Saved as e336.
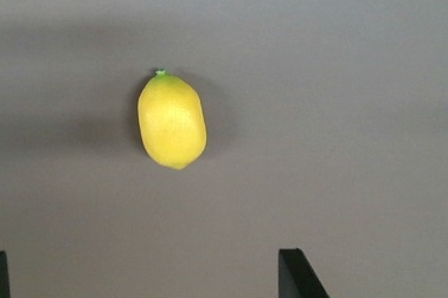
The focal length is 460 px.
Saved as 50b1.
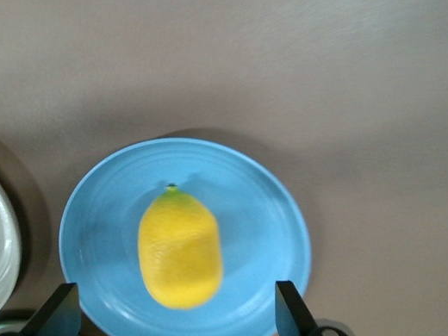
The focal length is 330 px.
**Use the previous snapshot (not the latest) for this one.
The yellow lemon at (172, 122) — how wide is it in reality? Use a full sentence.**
To fit around the yellow lemon at (172, 122), the fingers should spread 6.0 centimeters.

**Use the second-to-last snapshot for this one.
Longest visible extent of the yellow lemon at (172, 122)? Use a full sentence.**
The object referred to as the yellow lemon at (172, 122) is roughly 9.3 centimeters long.

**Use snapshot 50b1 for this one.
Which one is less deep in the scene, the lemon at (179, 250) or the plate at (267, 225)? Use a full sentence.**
The nearer to the camera, of the lemon at (179, 250) and the plate at (267, 225), is the lemon.

